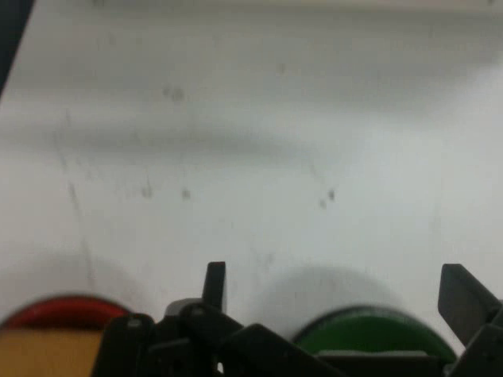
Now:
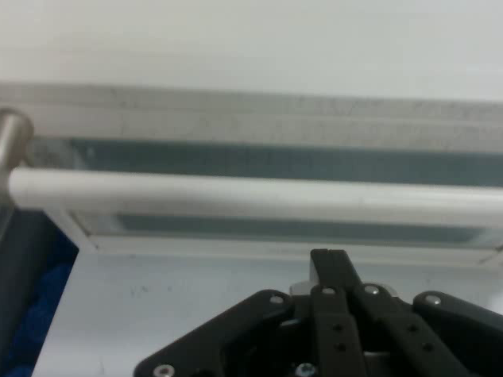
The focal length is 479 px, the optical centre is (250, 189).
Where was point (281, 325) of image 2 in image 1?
moved
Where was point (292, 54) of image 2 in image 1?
out of view
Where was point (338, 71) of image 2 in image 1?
out of view
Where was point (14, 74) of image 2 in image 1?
out of view
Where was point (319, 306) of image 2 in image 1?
on the gripper
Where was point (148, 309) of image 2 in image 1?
[104, 57]
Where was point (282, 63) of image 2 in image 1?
out of view
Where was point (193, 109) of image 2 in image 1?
out of view
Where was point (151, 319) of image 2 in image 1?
[108, 67]
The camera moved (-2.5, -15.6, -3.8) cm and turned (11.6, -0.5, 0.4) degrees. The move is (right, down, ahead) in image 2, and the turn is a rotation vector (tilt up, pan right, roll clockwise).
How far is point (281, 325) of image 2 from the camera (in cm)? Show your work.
In image 1: it moved, so can't triangulate
Depth ≈ 12.9 cm
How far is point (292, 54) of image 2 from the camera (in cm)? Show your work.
In image 1: out of view, so can't triangulate
Depth ≈ 26.5 cm
